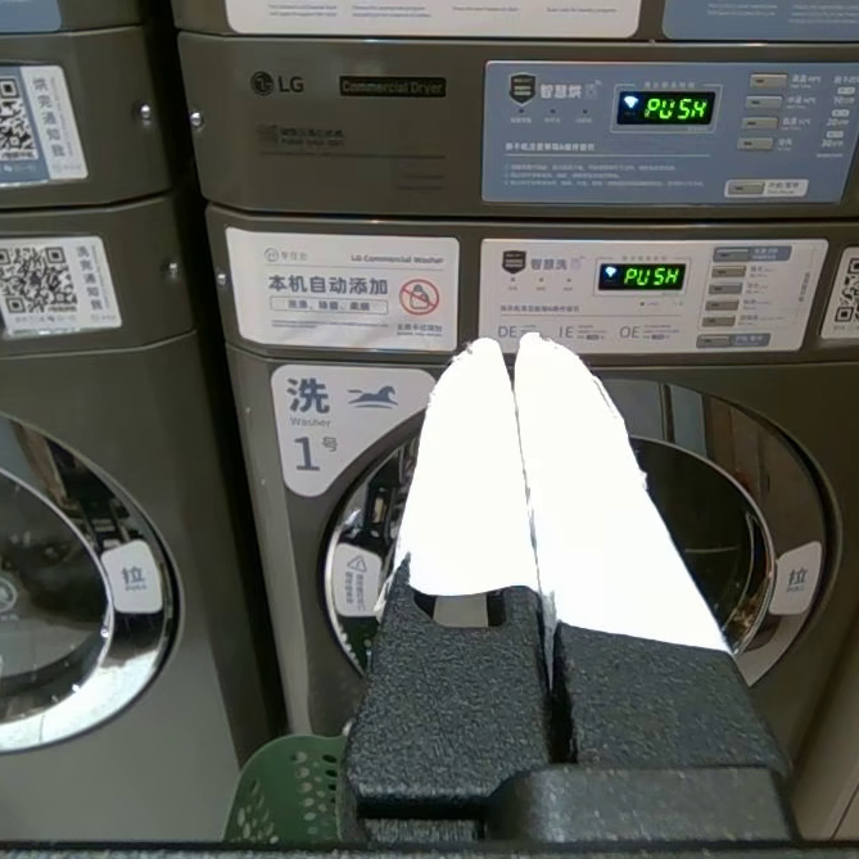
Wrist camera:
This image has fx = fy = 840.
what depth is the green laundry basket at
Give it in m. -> around 1.073 m
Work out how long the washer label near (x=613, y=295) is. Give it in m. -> around 0.277 m
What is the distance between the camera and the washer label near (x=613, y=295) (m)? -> around 0.689 m
